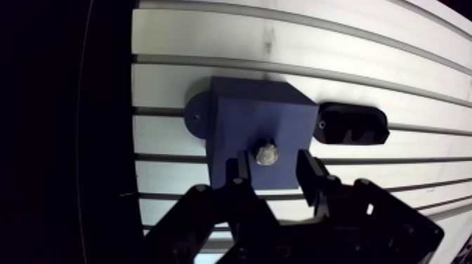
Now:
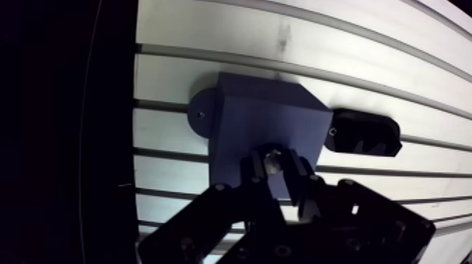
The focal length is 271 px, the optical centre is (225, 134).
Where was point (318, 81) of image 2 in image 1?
[304, 78]
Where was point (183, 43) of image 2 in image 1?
[176, 52]
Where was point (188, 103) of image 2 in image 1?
[184, 107]
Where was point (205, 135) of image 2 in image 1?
[202, 137]
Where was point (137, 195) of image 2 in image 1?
[140, 200]
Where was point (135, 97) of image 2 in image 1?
[133, 105]
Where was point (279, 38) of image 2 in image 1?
[265, 40]
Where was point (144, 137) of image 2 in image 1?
[144, 142]
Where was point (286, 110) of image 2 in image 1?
[276, 105]
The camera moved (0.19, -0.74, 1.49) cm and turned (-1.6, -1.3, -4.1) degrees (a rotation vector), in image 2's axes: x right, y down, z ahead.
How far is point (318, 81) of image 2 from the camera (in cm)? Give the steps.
In image 1: (304, 78)
Lens distortion: too large to triangulate
Depth by eye ≈ 23.5 cm
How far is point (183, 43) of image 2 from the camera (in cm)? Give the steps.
In image 1: (176, 52)
Lens distortion: small
Without the rotation = (176, 52) rotated by (1.6, 1.3, 4.1) degrees = (188, 41)
Disparity in x = 188 - 183 = 5 px, too small to triangulate
Depth by eye ≈ 21.2 cm
